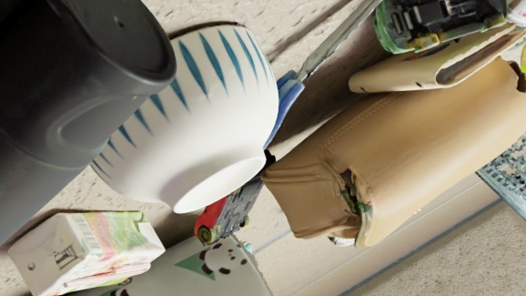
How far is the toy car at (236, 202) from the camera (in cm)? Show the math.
Endpoints: (195, 236), (275, 160)
True span ~ 9.3 cm
Span in the image = sqrt((275 - 195)**2 + (236 - 160)**2) = 110 px
Focal length ~ 840 px
Depth = focal length * true span / span in the image = 840 * 9.3 / 110 = 71.0 cm
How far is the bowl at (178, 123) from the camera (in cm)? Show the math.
Endpoints: (244, 27), (131, 200)
True span ~ 11.4 cm
Span in the image = sqrt((244 - 131)**2 + (200 - 27)**2) = 207 px
Depth = focal length * true span / span in the image = 840 * 11.4 / 207 = 46.3 cm
